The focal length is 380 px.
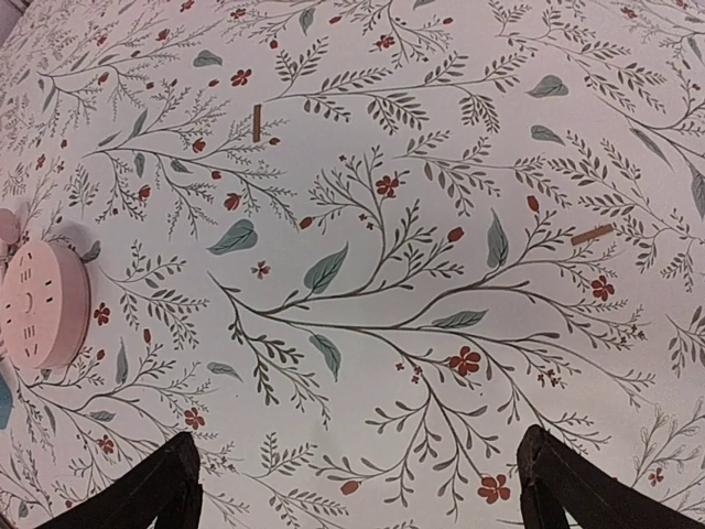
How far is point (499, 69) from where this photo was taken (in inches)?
8.52

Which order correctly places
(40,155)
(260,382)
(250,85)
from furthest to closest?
(40,155) > (250,85) > (260,382)

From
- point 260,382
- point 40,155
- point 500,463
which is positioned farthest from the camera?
point 40,155

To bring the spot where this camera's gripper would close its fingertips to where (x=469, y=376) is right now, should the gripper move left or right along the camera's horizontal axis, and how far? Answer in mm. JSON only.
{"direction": "right", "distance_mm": 59}

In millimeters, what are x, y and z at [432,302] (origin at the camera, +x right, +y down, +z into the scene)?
(41, 21, 196)

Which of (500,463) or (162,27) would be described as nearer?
(500,463)

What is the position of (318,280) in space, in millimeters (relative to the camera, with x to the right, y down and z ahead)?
(-20, 10, 208)

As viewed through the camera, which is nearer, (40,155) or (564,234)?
(564,234)

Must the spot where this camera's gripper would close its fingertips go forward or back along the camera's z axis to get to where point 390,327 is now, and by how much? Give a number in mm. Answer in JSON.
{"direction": "forward", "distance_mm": 103}

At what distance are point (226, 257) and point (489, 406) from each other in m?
0.173

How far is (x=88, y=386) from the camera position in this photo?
220mm

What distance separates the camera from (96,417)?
0.214 meters

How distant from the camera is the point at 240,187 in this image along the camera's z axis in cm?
22.7

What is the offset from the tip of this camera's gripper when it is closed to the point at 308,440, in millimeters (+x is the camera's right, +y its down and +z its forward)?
(-26, 45, 98)

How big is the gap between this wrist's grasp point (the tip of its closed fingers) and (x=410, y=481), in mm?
111

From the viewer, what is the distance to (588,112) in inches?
7.92

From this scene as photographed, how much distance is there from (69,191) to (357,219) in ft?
0.840

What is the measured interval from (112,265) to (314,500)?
20.8 centimetres

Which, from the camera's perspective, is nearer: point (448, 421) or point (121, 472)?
point (448, 421)

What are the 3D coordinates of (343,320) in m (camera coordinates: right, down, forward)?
(-0.006, 0.031, 0.201)

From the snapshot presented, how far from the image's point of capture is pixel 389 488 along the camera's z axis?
17.9 centimetres

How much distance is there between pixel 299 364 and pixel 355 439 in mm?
51

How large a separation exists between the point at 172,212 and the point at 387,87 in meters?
0.165

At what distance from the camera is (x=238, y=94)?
24.4 cm

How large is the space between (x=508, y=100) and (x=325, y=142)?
0.120m

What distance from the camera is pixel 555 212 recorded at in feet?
0.635

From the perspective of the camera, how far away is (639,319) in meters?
0.174
